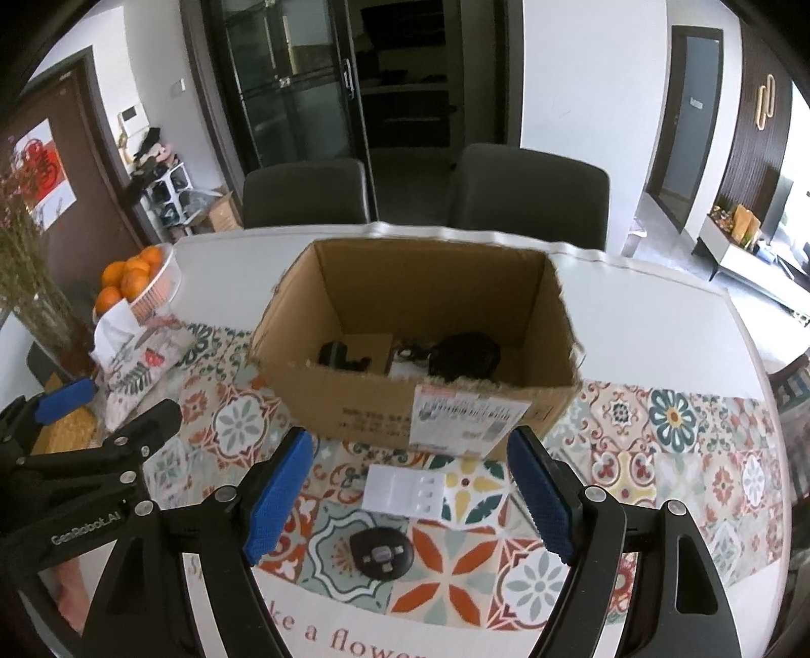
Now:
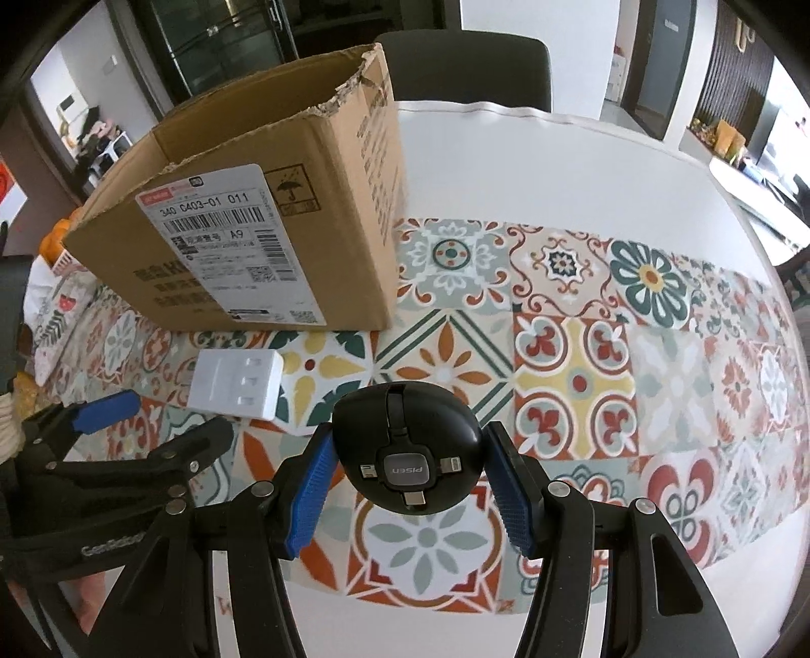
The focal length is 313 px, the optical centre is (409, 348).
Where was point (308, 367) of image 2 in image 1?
[464, 484]
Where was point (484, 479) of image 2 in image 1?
hidden
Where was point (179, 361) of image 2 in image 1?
[334, 464]
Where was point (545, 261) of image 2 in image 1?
[610, 411]
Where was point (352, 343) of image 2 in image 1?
[495, 469]
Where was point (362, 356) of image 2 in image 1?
[502, 478]
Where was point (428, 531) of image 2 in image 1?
[540, 583]
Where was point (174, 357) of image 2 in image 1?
[327, 460]
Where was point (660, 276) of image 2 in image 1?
[680, 415]
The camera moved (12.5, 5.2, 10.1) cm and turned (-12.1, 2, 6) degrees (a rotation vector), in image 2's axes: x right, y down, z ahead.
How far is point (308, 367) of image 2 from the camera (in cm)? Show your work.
Same point in image 1: (464, 484)
Lens distortion: too large to triangulate
Depth by eye ≈ 20.9 cm
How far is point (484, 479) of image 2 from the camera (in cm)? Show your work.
Same point in image 1: hidden, so can't triangulate
Depth by eye ≈ 16.7 cm
